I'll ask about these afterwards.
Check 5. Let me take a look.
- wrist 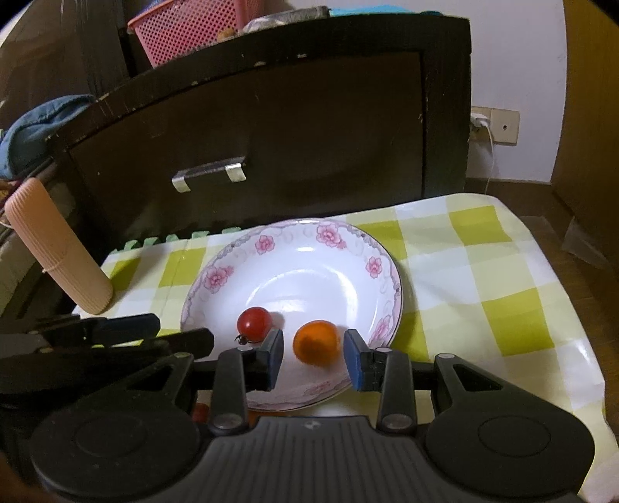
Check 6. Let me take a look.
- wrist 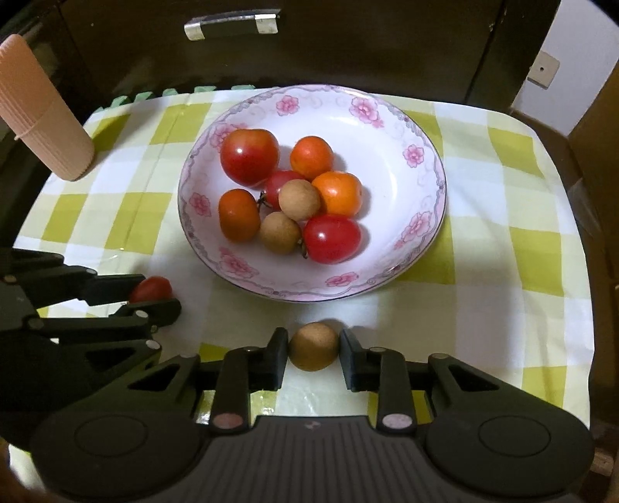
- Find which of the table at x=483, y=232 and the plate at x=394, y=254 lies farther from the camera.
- the table
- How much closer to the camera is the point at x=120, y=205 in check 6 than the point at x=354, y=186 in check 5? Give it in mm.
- 80 millimetres
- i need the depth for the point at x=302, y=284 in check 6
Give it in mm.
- about 166 millimetres
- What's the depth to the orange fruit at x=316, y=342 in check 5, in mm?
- about 191 millimetres
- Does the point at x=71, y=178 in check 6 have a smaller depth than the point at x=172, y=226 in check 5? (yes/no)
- yes
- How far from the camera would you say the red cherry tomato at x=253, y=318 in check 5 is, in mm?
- about 219 millimetres
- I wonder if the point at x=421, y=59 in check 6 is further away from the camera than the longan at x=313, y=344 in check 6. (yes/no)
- yes
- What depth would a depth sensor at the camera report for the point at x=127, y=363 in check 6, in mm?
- about 91 millimetres
